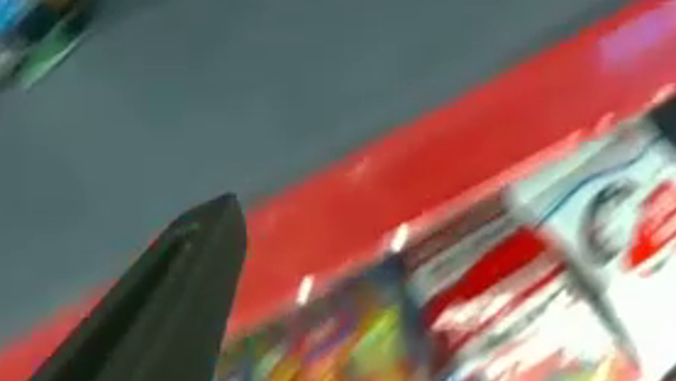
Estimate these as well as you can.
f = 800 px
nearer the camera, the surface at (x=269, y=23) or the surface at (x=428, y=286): the surface at (x=269, y=23)
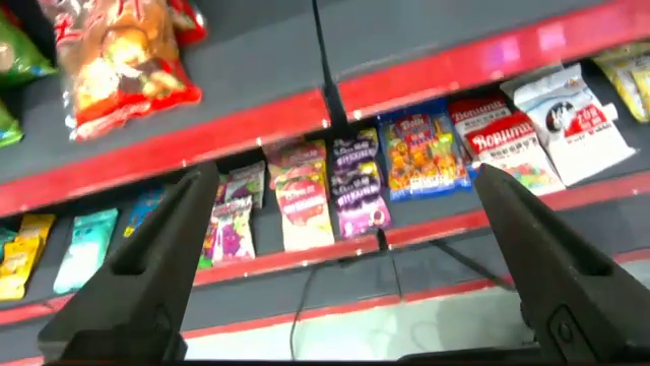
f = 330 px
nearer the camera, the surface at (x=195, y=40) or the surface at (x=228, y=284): the surface at (x=195, y=40)
